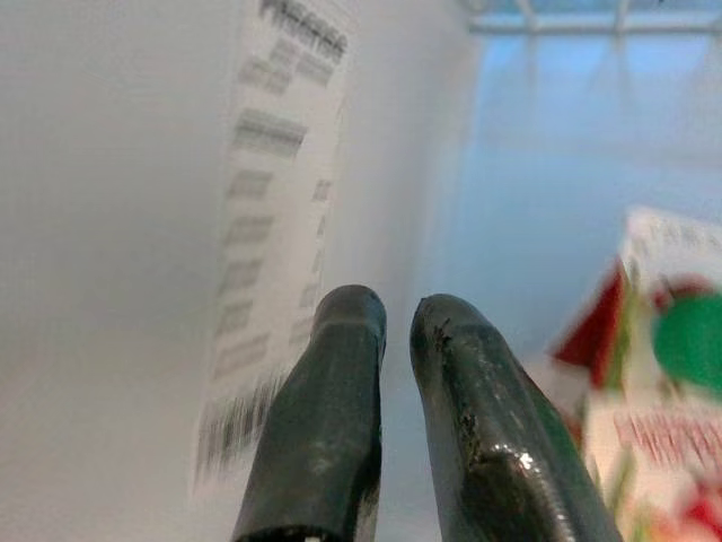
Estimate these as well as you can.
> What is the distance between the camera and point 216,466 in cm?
11.4 centimeters.
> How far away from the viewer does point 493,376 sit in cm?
6.4 centimeters.
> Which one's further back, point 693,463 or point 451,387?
Point 693,463.
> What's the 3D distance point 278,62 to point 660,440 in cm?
14.4 centimeters.
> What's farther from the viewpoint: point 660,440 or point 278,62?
Point 660,440.
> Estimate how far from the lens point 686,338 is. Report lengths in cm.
12.6 centimeters.
